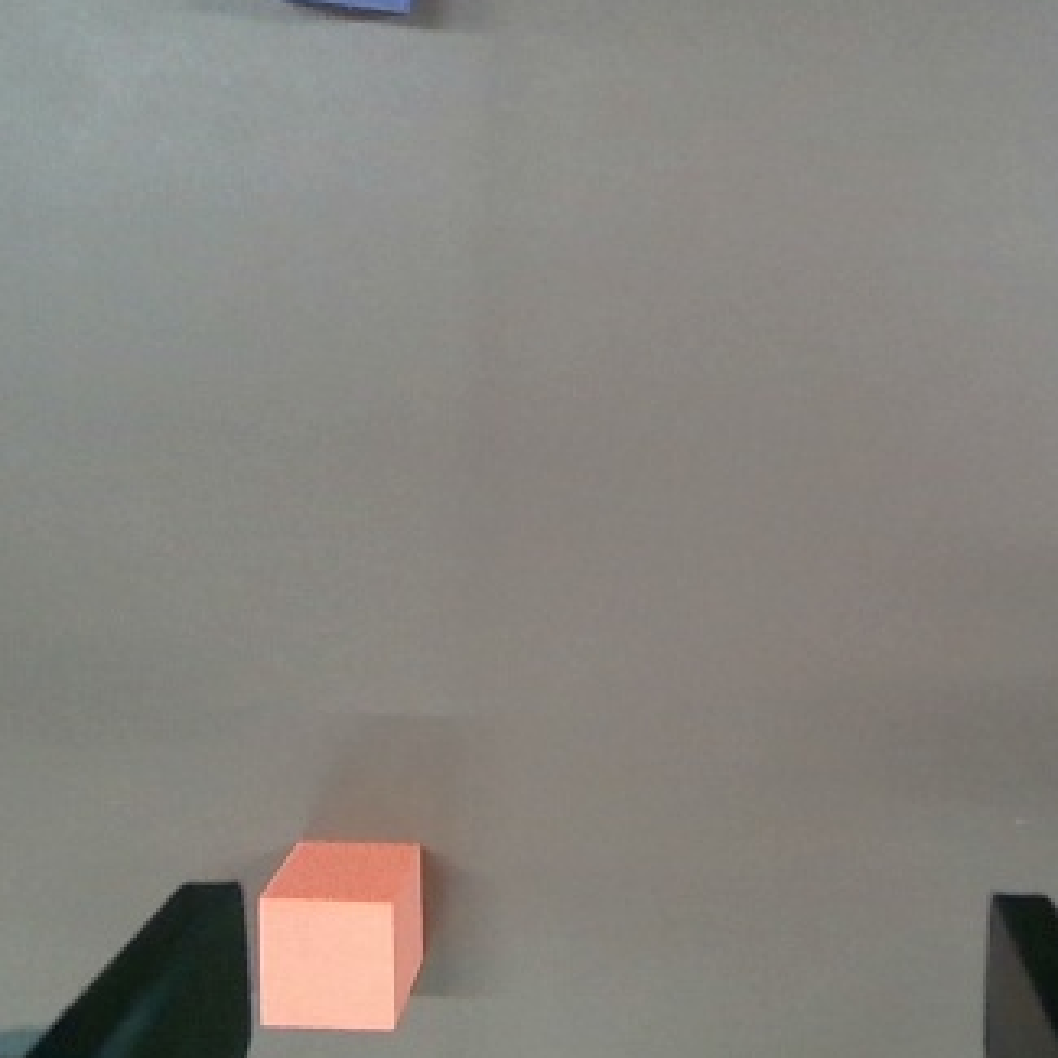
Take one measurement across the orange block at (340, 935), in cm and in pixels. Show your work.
Actual size ≈ 8.1 cm
Endpoints: (340, 844), (340, 1027)
Size in pixels = 1027 - 844 = 183 px
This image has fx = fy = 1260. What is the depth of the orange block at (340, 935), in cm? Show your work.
Distance from the camera = focal length · actual size / size in pixels = 1260 · 8.1 / 183 = 55.8 cm
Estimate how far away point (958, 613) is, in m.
0.598
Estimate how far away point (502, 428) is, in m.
0.580
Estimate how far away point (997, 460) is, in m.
0.586
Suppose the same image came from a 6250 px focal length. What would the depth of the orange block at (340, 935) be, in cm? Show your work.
Distance from the camera = focal length · actual size / size in pixels = 6250 · 8.1 / 183 = 276.6 cm
